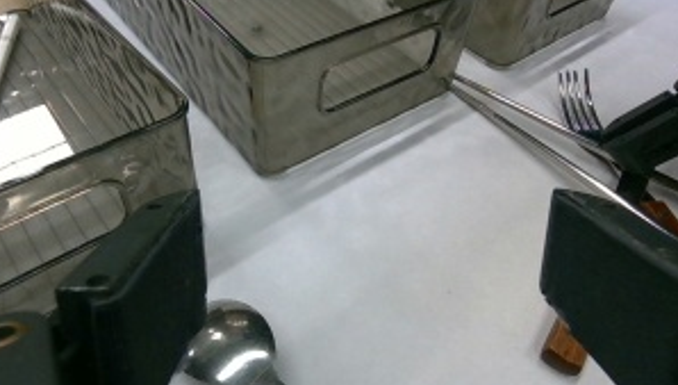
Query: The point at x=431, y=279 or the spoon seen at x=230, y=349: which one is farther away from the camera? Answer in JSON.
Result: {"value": "point at x=431, y=279"}
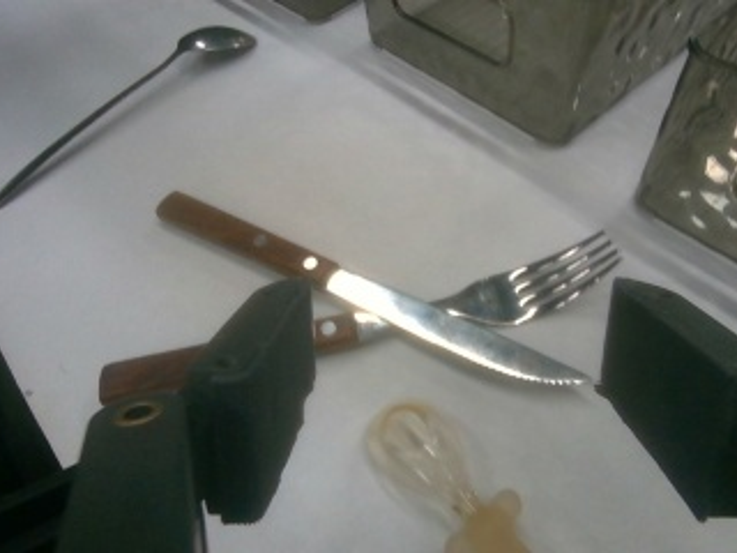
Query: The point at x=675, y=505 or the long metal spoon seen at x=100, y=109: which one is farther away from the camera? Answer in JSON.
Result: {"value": "long metal spoon seen at x=100, y=109"}
